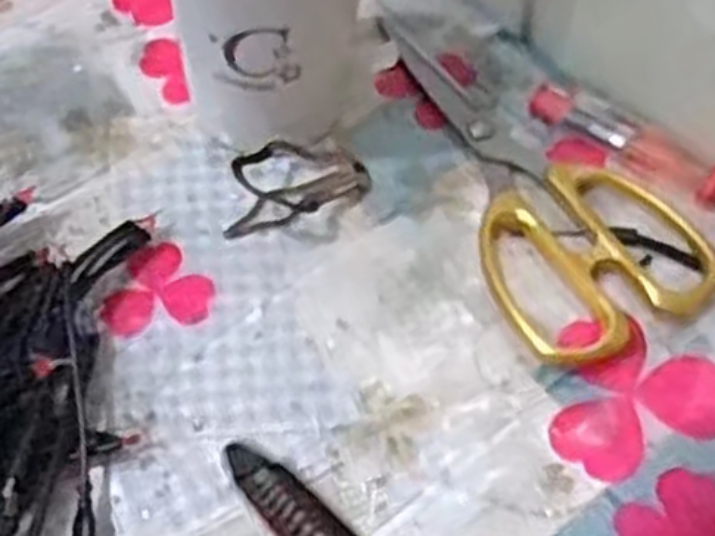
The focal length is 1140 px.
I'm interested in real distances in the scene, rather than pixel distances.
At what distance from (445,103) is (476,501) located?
17.0 centimetres

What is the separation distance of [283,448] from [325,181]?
11.4 centimetres

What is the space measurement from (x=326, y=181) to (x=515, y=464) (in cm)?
13.4

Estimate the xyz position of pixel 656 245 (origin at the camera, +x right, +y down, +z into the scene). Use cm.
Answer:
(11.5, -0.9, 44.5)

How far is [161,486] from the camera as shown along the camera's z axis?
1.283ft

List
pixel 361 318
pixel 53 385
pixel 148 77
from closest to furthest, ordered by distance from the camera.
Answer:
pixel 53 385 → pixel 361 318 → pixel 148 77

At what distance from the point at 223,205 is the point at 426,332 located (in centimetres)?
9.7

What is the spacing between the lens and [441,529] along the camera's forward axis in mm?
387

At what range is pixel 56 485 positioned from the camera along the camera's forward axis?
37.8 centimetres

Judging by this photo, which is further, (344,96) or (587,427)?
(344,96)

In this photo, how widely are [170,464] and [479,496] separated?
10.7 centimetres

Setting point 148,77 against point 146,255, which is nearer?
point 146,255

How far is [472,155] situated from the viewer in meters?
0.464

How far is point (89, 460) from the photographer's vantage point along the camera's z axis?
0.387 meters

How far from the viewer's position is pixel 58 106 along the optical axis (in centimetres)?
47.4

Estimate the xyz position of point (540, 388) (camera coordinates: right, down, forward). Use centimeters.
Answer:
(6.6, 4.3, 41.5)

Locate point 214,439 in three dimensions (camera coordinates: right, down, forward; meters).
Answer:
(-0.050, 0.060, 0.400)

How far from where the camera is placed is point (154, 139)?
467 mm

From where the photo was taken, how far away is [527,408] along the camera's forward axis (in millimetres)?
412

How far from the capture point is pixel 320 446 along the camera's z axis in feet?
1.313

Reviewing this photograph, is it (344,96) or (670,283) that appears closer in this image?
(670,283)

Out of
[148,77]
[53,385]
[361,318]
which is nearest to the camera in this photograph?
[53,385]

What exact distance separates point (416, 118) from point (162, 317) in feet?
0.454
